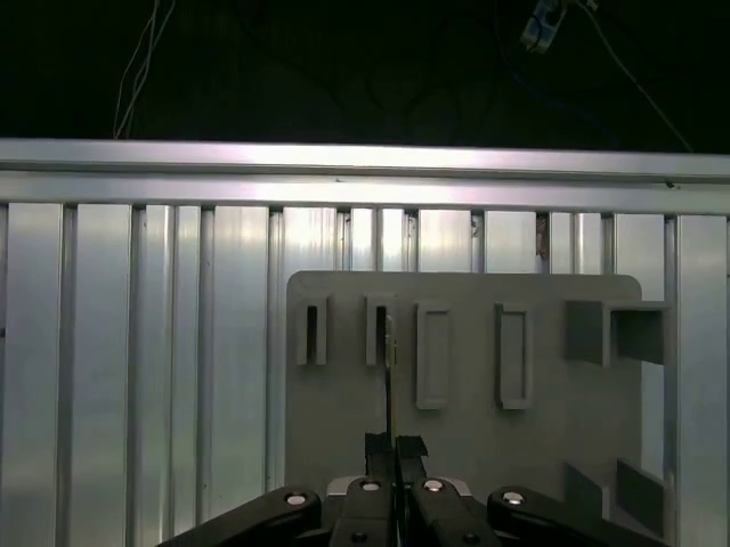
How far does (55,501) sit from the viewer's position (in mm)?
255

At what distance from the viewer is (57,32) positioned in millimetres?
1086

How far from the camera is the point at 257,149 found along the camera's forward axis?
0.870ft

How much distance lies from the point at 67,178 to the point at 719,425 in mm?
416

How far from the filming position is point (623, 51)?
1.135 metres

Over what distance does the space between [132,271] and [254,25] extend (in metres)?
1.052

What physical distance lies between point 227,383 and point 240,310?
0.043 metres

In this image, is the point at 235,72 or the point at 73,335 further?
the point at 235,72

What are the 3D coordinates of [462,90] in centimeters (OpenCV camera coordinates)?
(24.6, -47.1, 111.6)

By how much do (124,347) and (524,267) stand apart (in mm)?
238

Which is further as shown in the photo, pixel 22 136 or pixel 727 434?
pixel 22 136

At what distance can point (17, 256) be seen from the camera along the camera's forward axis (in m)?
0.260

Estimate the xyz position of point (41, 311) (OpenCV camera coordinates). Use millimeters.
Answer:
(-187, 18, 259)

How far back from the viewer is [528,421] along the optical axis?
25.9cm

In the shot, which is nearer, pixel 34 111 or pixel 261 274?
pixel 261 274

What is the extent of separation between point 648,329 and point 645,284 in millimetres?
46

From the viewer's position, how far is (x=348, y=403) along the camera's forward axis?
0.257 metres

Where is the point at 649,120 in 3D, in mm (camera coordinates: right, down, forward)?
(728, -407, 1135)

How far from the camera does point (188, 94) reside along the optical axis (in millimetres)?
1091

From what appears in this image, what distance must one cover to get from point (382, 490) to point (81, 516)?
23.6 cm

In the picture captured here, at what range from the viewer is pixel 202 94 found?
1.092 m
